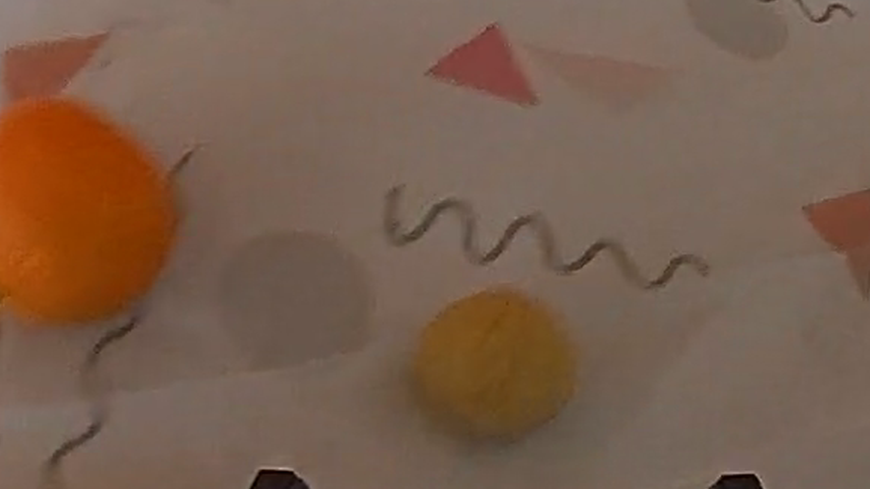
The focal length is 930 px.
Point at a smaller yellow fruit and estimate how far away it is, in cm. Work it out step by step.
Pixel: (492, 369)
Endpoints: (438, 311), (548, 422)
Apparent span = sqrt((548 - 438)**2 + (422 - 311)**2) = 156 px
Physical span ~ 2.6 cm
Distance from the camera = focal length * physical span / apparent span = 930 * 2.6 / 156 = 15.5 cm
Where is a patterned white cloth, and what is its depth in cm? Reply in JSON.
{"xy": [663, 166], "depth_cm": 20.7}
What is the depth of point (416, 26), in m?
0.215
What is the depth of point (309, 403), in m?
0.157
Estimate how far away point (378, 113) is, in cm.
19.8
